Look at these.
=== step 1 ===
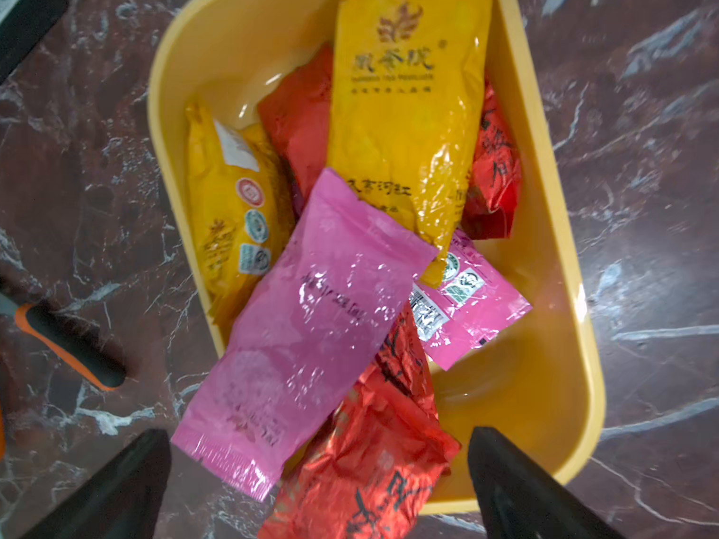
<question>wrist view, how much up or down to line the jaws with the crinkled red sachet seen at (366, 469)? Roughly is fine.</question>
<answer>You need 44 millimeters down.</answer>
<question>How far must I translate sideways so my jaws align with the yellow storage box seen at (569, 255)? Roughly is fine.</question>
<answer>96 millimeters right or so.</answer>
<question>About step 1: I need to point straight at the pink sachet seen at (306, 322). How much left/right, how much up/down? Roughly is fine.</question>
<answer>Move 5 millimeters left and 13 millimeters up to align with the pink sachet seen at (306, 322).</answer>
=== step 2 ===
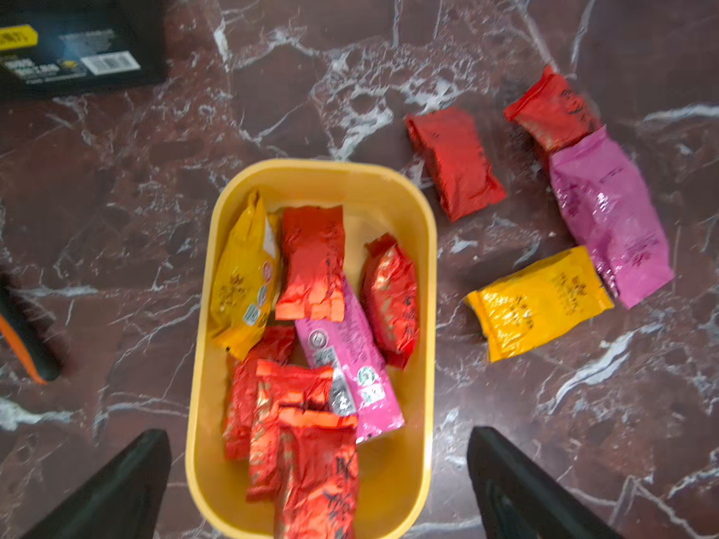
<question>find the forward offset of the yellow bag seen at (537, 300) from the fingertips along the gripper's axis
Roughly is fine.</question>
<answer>It's 151 millimeters.</answer>
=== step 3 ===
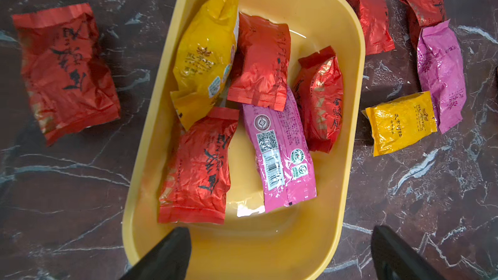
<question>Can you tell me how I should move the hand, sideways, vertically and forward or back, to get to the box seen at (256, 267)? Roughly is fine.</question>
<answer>To get to the box seen at (256, 267): 20 millimeters left, 99 millimeters down and 43 millimeters forward.</answer>
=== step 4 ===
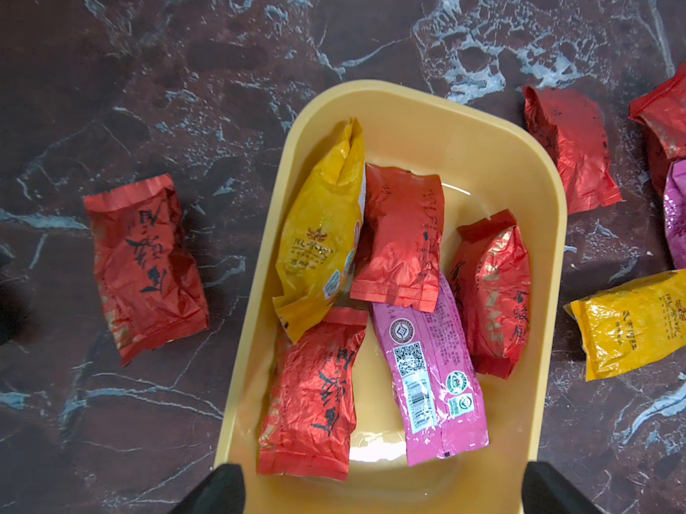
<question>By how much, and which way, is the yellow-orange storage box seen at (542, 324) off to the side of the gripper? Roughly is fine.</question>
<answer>Should be 92 millimeters right.</answer>
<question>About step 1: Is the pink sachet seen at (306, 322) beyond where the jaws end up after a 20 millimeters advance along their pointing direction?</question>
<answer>Yep</answer>
